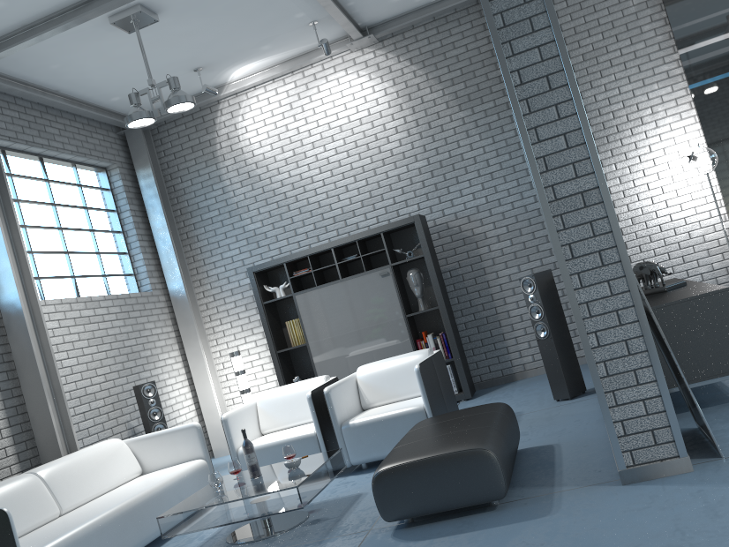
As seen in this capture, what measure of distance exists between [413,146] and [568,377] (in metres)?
3.27

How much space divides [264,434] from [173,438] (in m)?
0.80

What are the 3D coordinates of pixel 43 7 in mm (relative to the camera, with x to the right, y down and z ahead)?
(-2429, -2014, 5900)

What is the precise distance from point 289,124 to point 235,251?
1.56 m

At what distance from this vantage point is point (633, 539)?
2982 mm

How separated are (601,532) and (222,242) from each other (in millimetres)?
6561

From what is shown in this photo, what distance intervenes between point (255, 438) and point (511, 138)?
411cm

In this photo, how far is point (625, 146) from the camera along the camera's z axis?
7.94 metres

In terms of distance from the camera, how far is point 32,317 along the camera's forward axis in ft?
20.6

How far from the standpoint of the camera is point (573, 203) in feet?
12.2

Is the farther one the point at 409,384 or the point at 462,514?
the point at 409,384

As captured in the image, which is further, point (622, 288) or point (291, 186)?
point (291, 186)

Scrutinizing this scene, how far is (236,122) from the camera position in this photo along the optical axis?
894 centimetres

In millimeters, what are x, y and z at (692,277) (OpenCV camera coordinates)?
(3219, 41, 7807)

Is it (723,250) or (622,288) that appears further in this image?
(723,250)

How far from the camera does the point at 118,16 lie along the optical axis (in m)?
6.34

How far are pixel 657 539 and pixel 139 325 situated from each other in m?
6.35

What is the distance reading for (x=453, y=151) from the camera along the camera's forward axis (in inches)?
329

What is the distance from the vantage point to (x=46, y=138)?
24.9 feet

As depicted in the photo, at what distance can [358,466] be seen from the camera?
5.93 m

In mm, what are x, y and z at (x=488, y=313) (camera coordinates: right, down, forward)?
(1305, 425, 8293)

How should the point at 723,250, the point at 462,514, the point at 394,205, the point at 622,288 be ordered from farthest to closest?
the point at 394,205, the point at 723,250, the point at 462,514, the point at 622,288

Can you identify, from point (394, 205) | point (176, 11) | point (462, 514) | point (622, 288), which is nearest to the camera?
point (622, 288)
